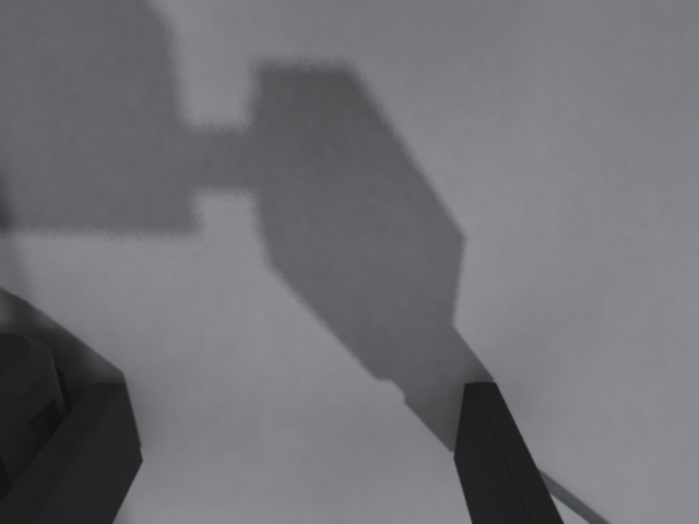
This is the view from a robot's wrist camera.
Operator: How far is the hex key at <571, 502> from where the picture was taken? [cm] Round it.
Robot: 12 cm.
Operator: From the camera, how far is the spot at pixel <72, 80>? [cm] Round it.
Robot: 7 cm.
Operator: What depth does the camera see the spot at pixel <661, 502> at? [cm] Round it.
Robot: 12 cm.
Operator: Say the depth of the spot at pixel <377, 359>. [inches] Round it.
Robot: 4 in.
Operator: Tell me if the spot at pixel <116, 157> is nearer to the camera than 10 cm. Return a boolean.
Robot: True
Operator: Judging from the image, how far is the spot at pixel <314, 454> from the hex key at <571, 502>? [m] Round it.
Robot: 0.07 m.
